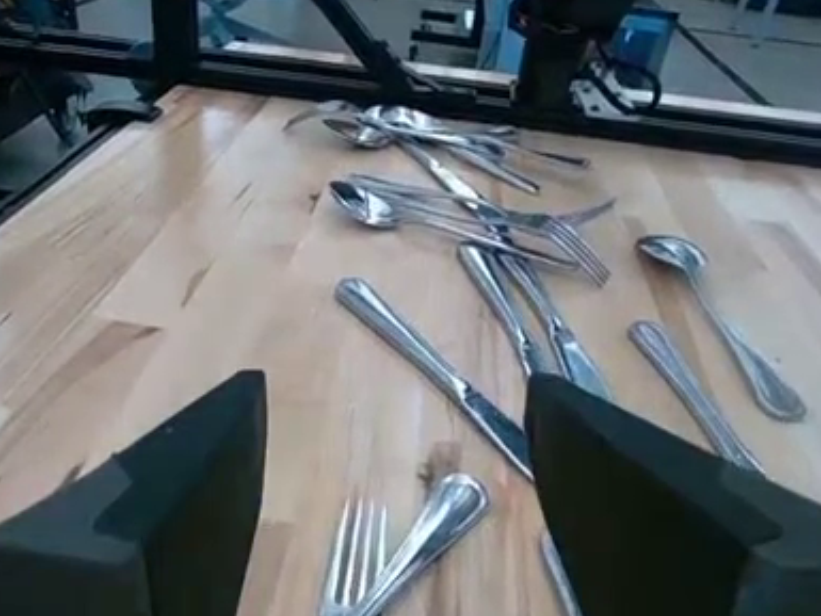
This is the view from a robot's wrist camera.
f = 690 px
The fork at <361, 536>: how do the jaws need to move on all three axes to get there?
0.1 cm to the left, 12.2 cm down and 11.1 cm forward, gripper frame.

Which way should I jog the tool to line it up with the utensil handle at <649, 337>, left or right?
The answer is right.

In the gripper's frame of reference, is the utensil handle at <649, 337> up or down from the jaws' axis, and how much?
For the arm to point straight at the utensil handle at <649, 337>, its up/down shift in the gripper's own frame is 10.3 cm down.

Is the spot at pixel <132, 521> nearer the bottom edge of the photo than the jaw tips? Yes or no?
Yes.

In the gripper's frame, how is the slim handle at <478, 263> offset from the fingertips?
Using the gripper's own axes, the move from the fingertips to the slim handle at <478, 263> is 7.6 cm to the right, 8.2 cm down and 30.3 cm forward.

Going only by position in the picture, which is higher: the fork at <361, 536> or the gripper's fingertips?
In the picture, the gripper's fingertips appear higher than the fork at <361, 536>.

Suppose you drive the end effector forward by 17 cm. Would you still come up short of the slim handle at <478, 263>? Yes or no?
Yes.

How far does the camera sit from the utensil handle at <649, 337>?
Somewhere near 37.1 cm.

